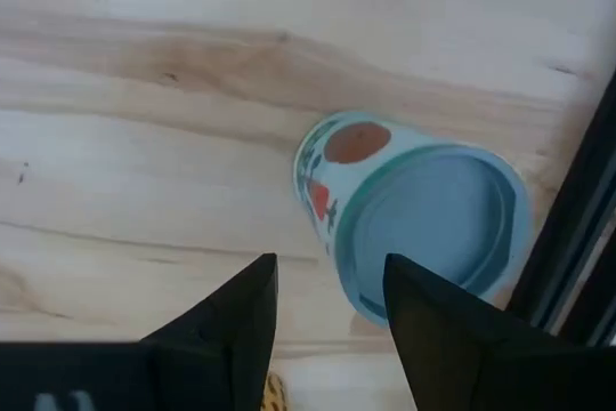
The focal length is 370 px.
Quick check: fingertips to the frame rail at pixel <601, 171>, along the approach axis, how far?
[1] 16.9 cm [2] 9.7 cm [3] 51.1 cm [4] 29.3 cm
[2]
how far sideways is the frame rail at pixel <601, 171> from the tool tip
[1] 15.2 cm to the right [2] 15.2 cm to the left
[1]
